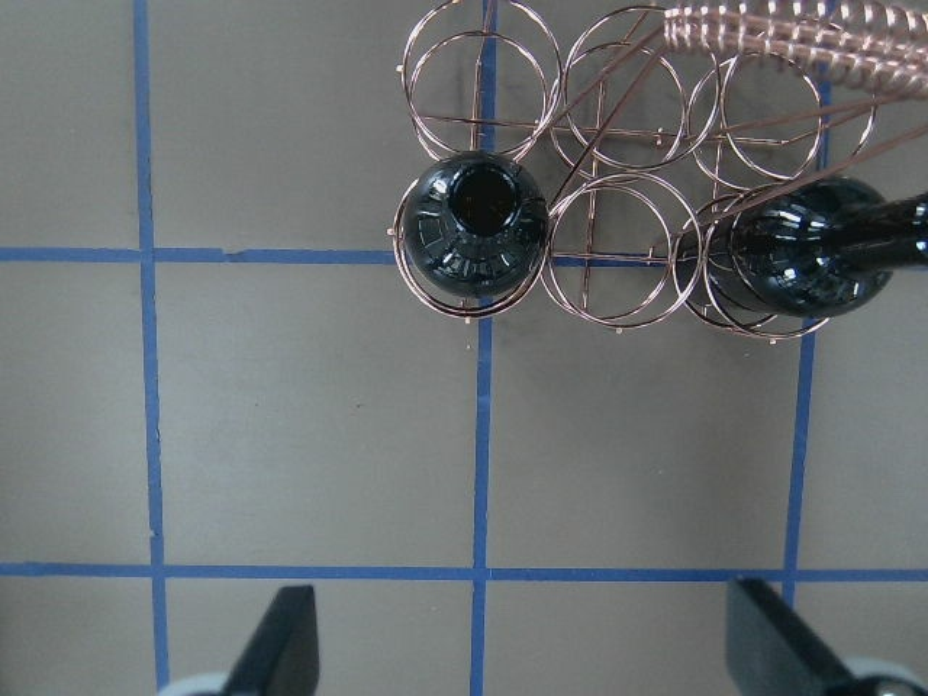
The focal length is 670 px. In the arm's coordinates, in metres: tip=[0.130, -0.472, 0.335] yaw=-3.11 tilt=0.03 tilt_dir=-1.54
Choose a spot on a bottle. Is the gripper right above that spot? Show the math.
Bottle: at (461, 257)
Spot straight below the gripper: (484, 398)
Error right in the image ≈ -0.013 m
Error up in the image ≈ 0.091 m
Image right, in the arm's axes = (cos(yaw), sin(yaw)) = (cos(-3.11), sin(-3.11)) = (-1.000, -0.032)
Image up, in the arm's axes = (-sin(yaw), cos(yaw)) = (0.032, -1.000)
Move = error right · image right + error up · image up = -0.013 · (-1.000, -0.032) + 0.091 · (0.032, -1.000) = (0.016, -0.091) m
New position = tip + move = (0.130, -0.472) + (0.016, -0.091) = (0.146, -0.563) m
Distance to move = √(0.016² + (-0.091)²) = 0.092 m
Lined up (within 0.02 m)? 0.092 ≥ 0.02, so no
